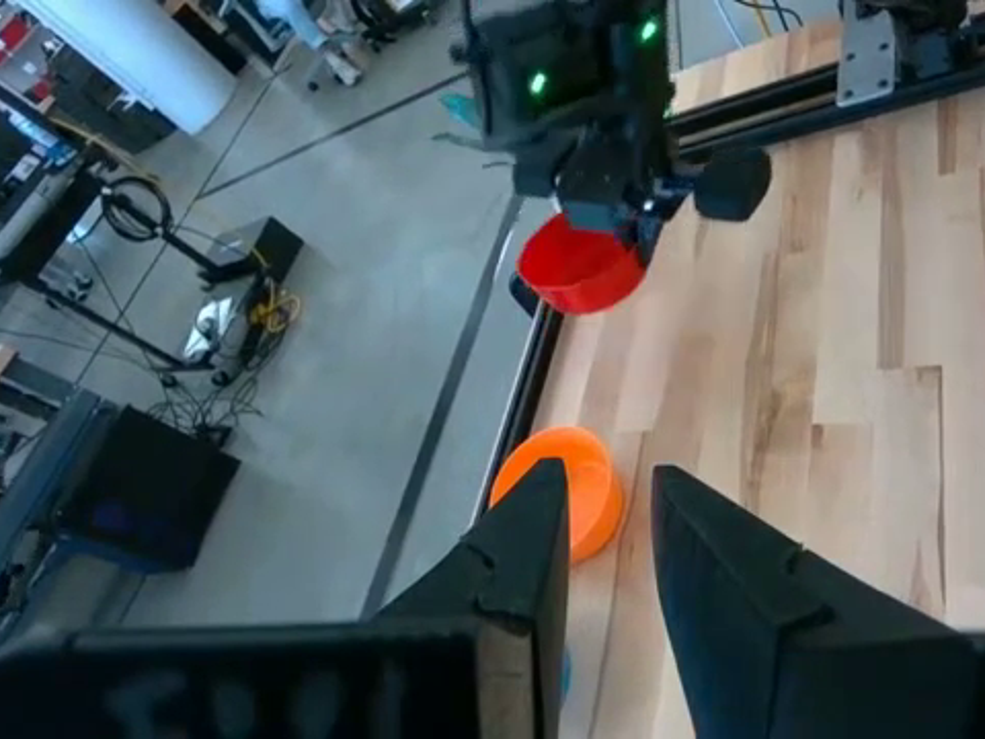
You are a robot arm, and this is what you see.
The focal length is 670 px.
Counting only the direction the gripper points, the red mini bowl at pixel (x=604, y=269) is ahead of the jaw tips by 39 cm.
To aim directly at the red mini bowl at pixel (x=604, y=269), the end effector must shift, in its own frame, down.
